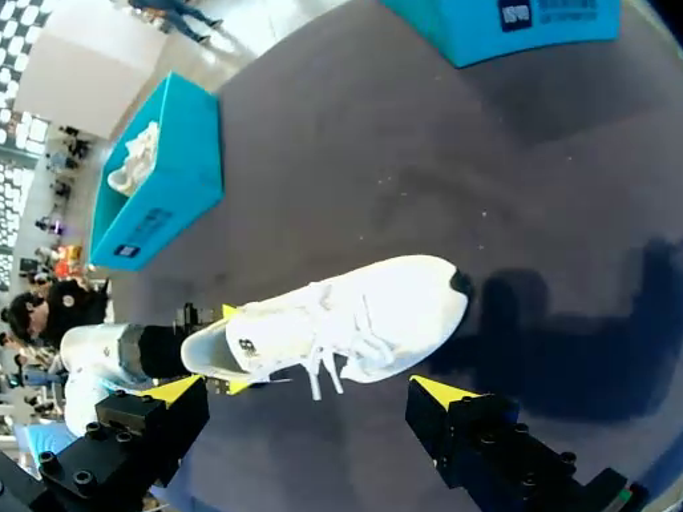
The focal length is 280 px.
Can you estimate how wide the thin tongue actually is? A rough figure will do. Answer in a sentence.
I'd estimate 5 cm.
